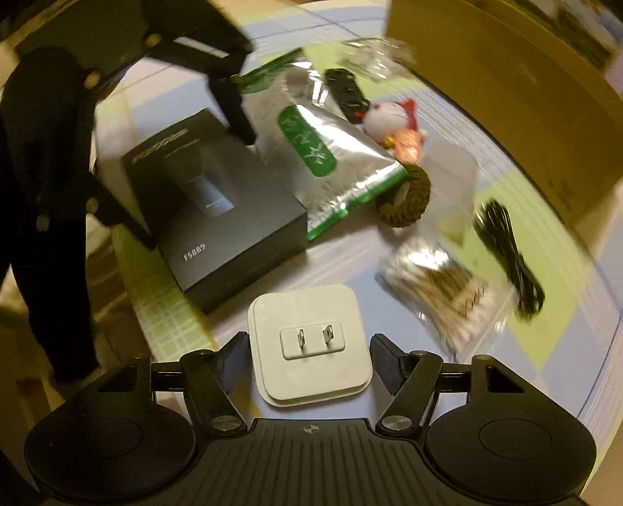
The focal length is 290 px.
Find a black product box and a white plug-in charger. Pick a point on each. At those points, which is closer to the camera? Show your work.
Black product box: pixel (221, 220), depth ~ 14.9 cm
White plug-in charger: pixel (310, 354), depth ~ 12.4 cm
Compare the depths: 12.4 < 14.9
Answer: white plug-in charger
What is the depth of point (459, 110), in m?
0.268
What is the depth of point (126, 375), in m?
0.072
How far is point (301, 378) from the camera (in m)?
0.122
